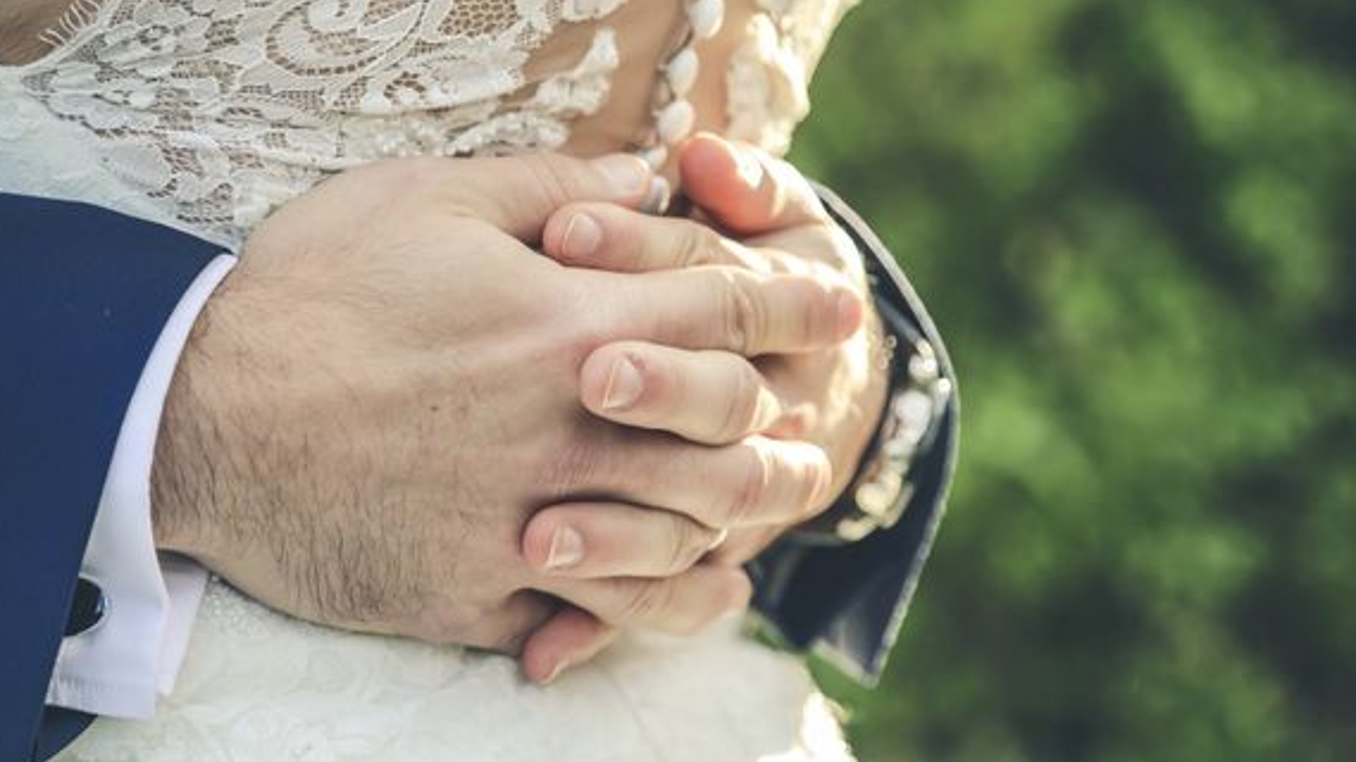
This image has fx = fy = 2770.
Using depth, how far is the white shirt cuff located at (x=134, y=560) from the spot at pixel (x=389, y=715)?
0.069m.
From the spot at pixel (x=613, y=489), how far is the spot at pixel (x=565, y=60)?
0.103m.
depth from camera for the white shirt cuff located at (x=134, y=560)
0.601m.
the spot at pixel (x=565, y=60) further than 0.94m from cam
No.
How far off is the spot at pixel (x=160, y=177) from whoever took this picture?
0.632m.
How far is the spot at pixel (x=613, y=489) from where the picture was taken?
0.645m.
